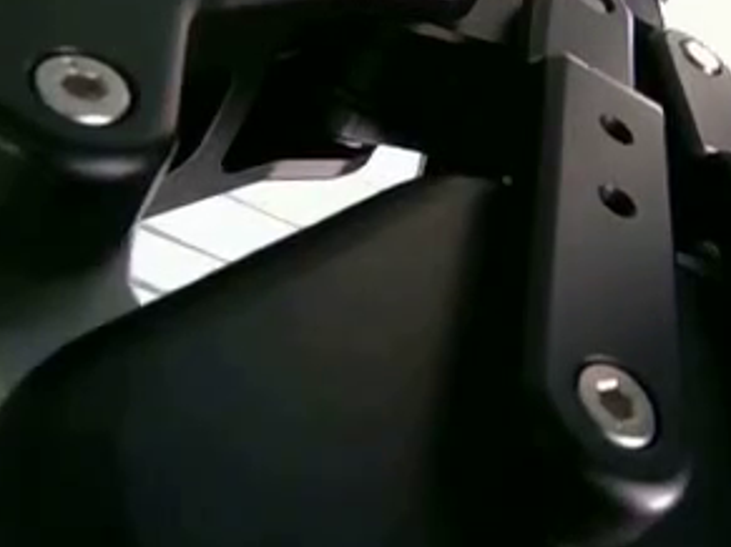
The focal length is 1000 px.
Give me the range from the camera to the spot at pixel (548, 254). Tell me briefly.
3.1 in or so.

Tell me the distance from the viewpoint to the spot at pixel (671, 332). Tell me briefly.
3.1 in from the camera.

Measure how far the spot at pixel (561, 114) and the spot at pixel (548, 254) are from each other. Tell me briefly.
Looks like 0.8 in.

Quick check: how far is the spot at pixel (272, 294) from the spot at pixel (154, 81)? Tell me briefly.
0.8 in

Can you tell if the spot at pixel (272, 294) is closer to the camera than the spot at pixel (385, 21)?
yes

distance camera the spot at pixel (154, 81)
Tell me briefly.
Roughly 3.1 in.

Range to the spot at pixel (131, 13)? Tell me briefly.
It's 3.3 in away.

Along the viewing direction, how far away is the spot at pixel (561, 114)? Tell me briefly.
The camera is 3.7 in from the spot at pixel (561, 114).

